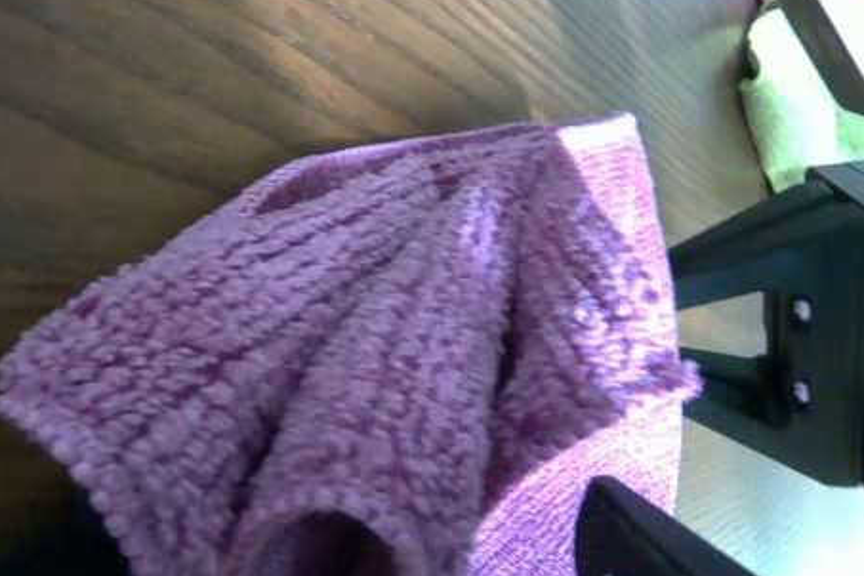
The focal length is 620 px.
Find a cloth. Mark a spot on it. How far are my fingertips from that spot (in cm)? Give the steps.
Where the fingertips would meet: pixel (359, 506), depth: about 9.5 cm
Cloth: pixel (391, 340), depth: about 8.0 cm
Ahead = object depth - fingertip depth = 8.0 - 9.5 = -1.5 cm
Right of the fingertips: about 0.4 cm
Down from the fingertips: about -2.7 cm
Straight-line distance = sqrt(ahead^2 + right^2 + down^2) = sqrt((-1.5)^2 + 0.4^2 + (-2.7)^2) = 3.1 cm
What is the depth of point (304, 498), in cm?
6.2
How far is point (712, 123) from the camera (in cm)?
36.7
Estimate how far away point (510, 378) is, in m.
0.086
